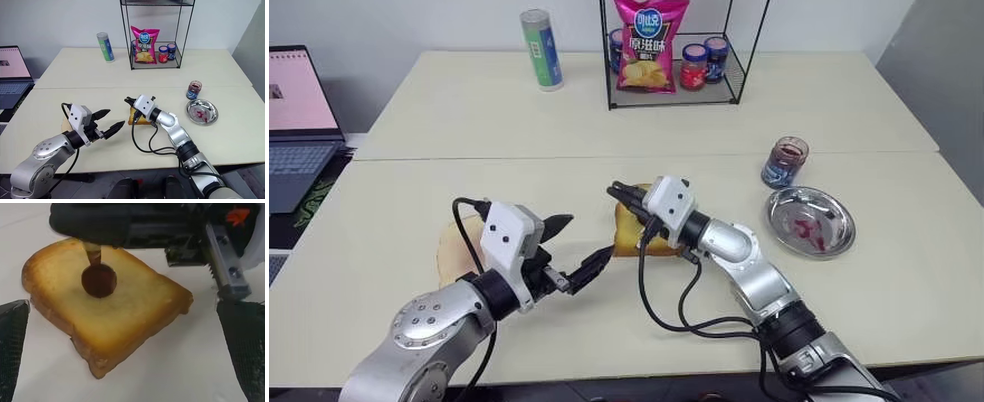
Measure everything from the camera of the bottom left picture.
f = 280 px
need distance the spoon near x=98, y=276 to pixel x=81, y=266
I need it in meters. Around 0.044 meters
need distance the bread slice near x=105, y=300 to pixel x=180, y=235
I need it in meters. Around 0.083 meters
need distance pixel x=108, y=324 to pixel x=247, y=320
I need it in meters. Around 0.123 meters
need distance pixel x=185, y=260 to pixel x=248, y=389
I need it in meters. Around 0.119 meters
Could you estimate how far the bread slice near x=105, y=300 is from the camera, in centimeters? Around 21.7 centimeters
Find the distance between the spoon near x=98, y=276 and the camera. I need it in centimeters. Around 20.7 centimeters
